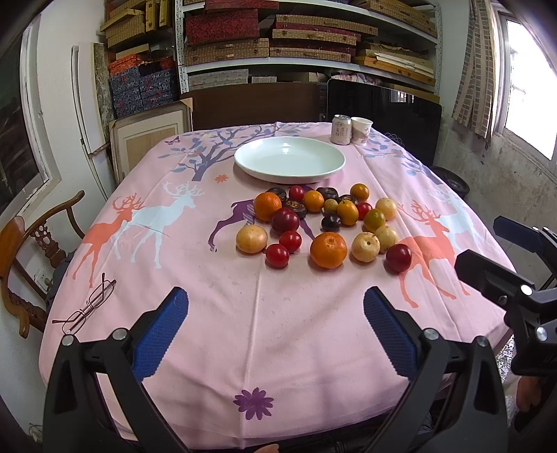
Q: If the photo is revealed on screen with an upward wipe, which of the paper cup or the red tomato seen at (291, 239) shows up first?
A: The red tomato
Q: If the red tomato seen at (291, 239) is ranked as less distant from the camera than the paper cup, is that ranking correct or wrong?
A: Correct
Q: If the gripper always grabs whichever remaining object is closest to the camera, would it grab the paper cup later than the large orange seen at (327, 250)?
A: Yes
